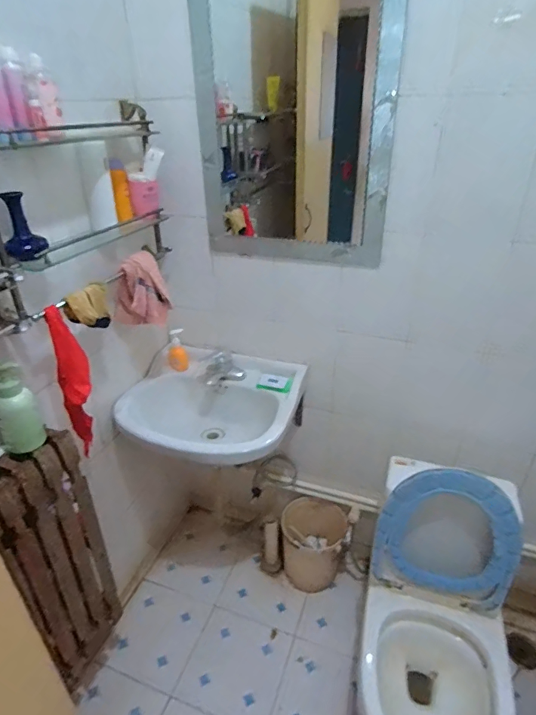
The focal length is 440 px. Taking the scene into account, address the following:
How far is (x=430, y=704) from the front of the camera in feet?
3.79

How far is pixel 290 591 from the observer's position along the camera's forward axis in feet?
5.39

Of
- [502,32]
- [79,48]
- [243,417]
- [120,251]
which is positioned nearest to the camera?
[502,32]

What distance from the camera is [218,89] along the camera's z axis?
4.696 feet

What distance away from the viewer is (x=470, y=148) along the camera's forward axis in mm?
1019

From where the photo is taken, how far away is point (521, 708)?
1414mm

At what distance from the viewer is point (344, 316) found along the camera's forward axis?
1.33 meters

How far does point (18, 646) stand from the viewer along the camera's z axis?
71.9 centimetres

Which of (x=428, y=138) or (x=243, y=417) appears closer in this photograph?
(x=428, y=138)

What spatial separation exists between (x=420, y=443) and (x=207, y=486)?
816 mm

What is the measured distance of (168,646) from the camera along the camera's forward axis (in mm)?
1451

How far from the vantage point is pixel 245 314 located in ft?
4.73

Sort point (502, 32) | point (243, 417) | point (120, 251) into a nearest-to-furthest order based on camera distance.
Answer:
point (502, 32) → point (120, 251) → point (243, 417)

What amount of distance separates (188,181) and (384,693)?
1.53m

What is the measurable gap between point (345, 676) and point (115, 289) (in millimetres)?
1356

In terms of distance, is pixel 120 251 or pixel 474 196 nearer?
pixel 474 196

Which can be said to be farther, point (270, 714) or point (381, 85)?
point (270, 714)

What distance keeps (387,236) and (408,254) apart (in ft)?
0.29

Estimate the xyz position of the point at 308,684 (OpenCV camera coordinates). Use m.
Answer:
(0.124, 1.007, 1.357)

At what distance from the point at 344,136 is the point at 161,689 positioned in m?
2.59

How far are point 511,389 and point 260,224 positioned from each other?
4.689ft

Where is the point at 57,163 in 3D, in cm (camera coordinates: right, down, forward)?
(-43.3, -39.8, 90.7)

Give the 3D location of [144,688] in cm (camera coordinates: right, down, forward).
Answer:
(-36.6, 98.3, 130.9)
